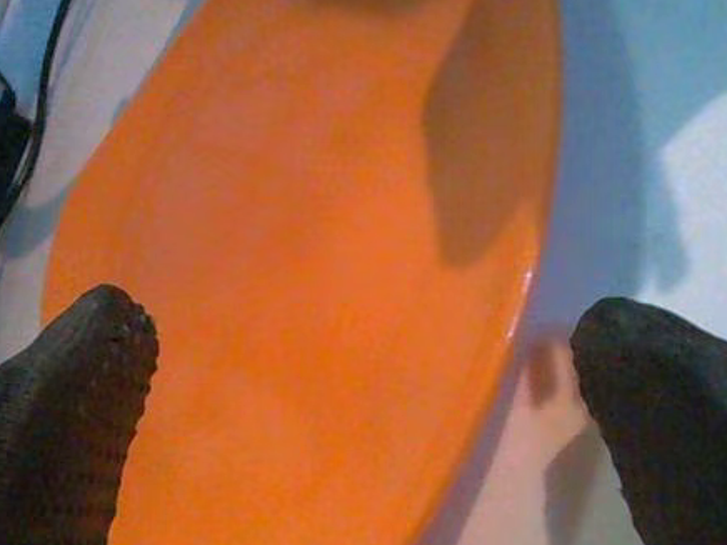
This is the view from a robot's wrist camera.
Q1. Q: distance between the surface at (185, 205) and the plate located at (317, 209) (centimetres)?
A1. 7.9 centimeters

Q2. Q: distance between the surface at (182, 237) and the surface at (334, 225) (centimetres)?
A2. 8.4 centimeters

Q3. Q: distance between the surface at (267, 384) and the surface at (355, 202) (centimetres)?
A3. 5.5 centimeters

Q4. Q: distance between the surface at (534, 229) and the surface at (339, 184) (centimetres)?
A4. 7.2 centimeters

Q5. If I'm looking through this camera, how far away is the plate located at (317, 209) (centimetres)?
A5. 19.4 centimeters

